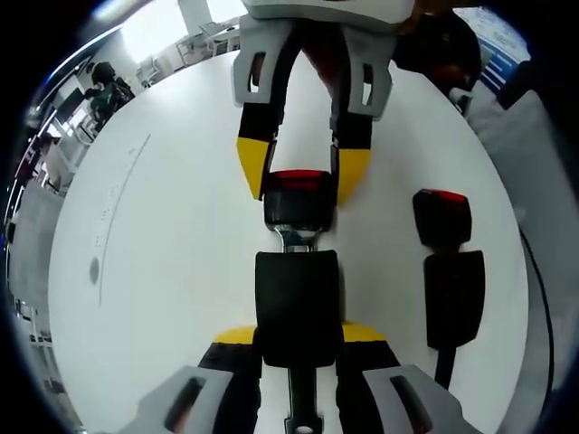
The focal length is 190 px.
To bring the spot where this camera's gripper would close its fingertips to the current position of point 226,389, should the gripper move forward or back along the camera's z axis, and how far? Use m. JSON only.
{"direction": "back", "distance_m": 0.070}

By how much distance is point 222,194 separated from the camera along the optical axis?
17.2 cm

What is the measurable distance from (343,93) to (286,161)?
0.318 ft

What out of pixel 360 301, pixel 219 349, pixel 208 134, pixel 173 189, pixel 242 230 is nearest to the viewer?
pixel 219 349

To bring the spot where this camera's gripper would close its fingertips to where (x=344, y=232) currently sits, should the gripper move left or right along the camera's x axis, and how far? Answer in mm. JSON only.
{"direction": "right", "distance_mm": 34}

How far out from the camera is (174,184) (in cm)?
18.5

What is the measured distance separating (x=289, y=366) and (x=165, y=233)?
0.17 meters

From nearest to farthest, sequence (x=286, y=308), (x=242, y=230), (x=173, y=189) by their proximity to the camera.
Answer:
1. (x=286, y=308)
2. (x=242, y=230)
3. (x=173, y=189)

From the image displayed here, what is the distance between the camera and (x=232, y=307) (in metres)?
0.14

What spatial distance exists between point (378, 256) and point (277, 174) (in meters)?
0.10

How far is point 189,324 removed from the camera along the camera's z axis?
0.13 metres

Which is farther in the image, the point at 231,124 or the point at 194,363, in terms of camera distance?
the point at 231,124

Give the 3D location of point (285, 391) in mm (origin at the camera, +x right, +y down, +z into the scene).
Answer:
(-9, 124, 110)

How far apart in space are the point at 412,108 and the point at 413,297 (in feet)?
0.86

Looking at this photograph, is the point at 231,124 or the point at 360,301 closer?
the point at 360,301

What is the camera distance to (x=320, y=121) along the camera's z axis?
7.77 inches

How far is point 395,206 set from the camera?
0.15 m

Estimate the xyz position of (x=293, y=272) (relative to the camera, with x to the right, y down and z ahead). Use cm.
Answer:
(-0.2, 2.4, 10.9)

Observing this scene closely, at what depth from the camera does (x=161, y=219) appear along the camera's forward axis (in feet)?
0.56

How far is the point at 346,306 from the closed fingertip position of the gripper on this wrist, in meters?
0.04

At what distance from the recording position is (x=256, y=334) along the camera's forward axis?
0.303ft

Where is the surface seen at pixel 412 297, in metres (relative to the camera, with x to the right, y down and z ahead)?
(0.091, 0.053, 0.126)

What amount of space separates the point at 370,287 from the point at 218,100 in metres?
0.34

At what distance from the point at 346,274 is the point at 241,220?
98 mm

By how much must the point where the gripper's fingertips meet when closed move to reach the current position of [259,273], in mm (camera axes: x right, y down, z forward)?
(-26, -33, -5)

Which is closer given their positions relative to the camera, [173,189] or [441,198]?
[441,198]

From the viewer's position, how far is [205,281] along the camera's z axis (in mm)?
144
